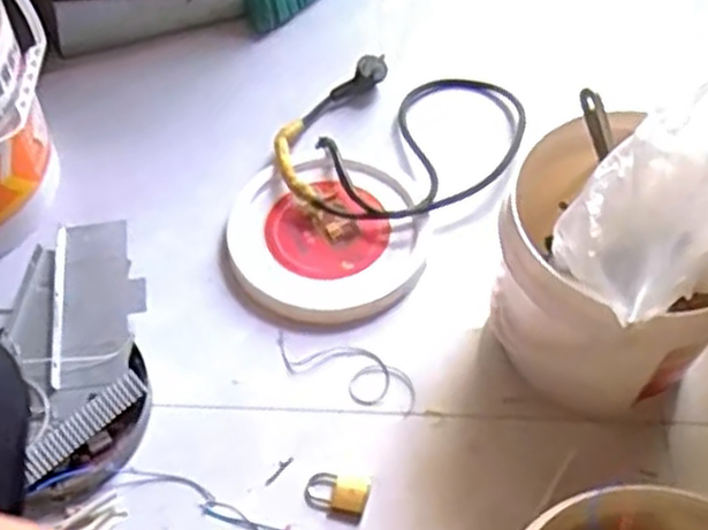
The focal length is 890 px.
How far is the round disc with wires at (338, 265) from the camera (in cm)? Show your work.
Endpoints: (224, 237), (428, 237)
Physical size ≈ 22.6 cm
Apparent size = 428 - 224 = 204 px
Depth = focal length * physical size / apparent size = 890 * 22.6 / 204 = 98.6 cm
